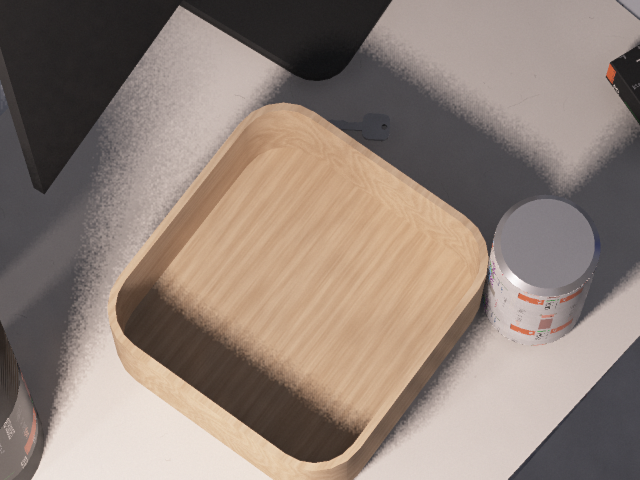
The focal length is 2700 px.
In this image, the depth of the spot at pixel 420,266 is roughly 5.9 feet.
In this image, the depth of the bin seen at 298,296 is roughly 5.8 feet.
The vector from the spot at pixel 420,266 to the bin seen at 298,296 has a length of 0.3 feet.
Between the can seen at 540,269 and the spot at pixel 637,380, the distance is 2.9 feet.
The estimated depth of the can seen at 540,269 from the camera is 5.4 feet.
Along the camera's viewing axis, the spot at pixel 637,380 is 8.3 feet out.
